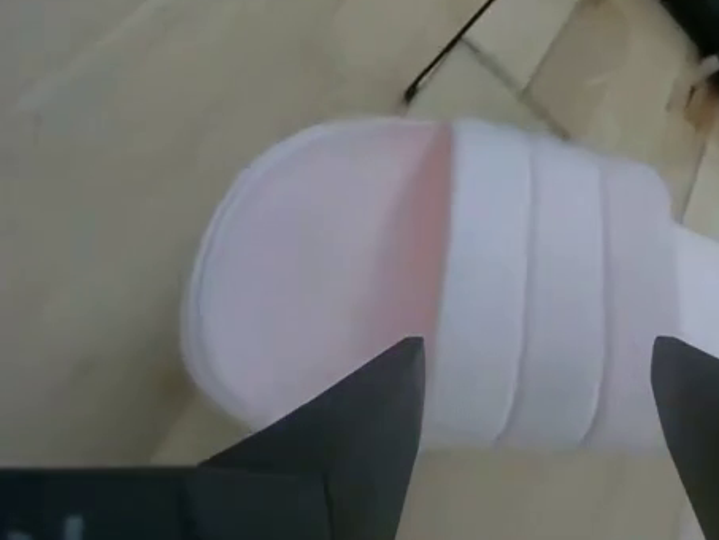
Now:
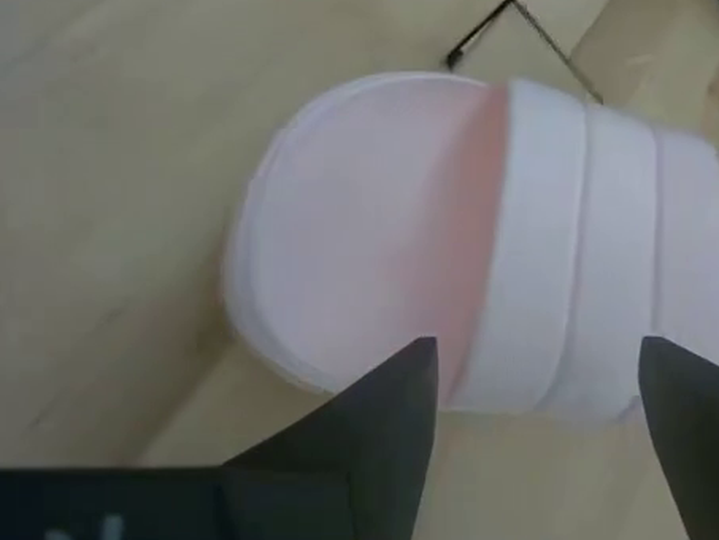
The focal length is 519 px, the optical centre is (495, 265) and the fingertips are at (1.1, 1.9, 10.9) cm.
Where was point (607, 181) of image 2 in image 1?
[553, 214]
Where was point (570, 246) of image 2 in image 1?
[521, 272]
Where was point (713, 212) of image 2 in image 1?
[659, 230]
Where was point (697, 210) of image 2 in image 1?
[646, 234]
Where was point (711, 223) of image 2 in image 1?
[658, 239]
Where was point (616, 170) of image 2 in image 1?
[562, 202]
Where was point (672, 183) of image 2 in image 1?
[619, 210]
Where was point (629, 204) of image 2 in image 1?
[577, 234]
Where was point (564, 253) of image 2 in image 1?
[515, 278]
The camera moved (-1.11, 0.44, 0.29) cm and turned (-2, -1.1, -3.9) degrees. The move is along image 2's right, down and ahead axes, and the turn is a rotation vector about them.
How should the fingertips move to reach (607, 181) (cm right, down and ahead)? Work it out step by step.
In image 1: (553, 214)
Lens distortion: small
Without the rotation = (553, 214) rotated by (2, 1.1, 3.9) degrees = (567, 200)
Disparity in x = 567 - 607 = -40 px
Pixels from centre = 567 - 495 = 72 px
Depth = (focal length * move right - pixels from centre * move ahead) / disparity = (519 * (-1.11) - 72 * 0.29) / (-40) = (-576.09 - 20.88) / (-40) = -596.97 / (-40) = 14.9 cm
Right of the camera = (x - centre x) * depth / focal length = (607 - 495) * 14.9 / 519 = 3.2 cm
Down from the camera = (y - centre y) * depth / focal length = (181 - 265) * 14.9 / 519 = -2.4 cm
From the fingertips = (right, down, depth) - fingertips = (3.2, -2.4, 14.9) - (1.1, 1.9, 10.9) = (2.1, -4.3, 4.0) cm
Between the fingers? no
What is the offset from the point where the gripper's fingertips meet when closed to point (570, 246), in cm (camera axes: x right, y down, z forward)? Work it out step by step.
In image 1: (521, 272)
Lens distortion: small
Without the rotation = (521, 272) rotated by (2, 1.1, 3.9) degrees = (531, 256)
Disparity in x = 531 - 570 = -39 px
Pixels from centre = 531 - 495 = 36 px
Depth = (focal length * move right - pixels from centre * move ahead) / disparity = (519 * (-1.11) - 36 * 0.29) / (-39) = (-576.09 - 10.44) / (-39) = -586.53 / (-39) = 15.0 cm
Right of the camera = (x - centre x) * depth / focal length = (570 - 495) * 15.0 / 519 = 2.2 cm
Down from the camera = (y - centre y) * depth / focal length = (246 - 265) * 15.0 / 519 = -0.5 cm
From the fingertips = (right, down, depth) - fingertips = (2.2, -0.5, 15.0) - (1.1, 1.9, 10.9) = (1.1, -2.4, 4.1) cm
Between the fingers? no
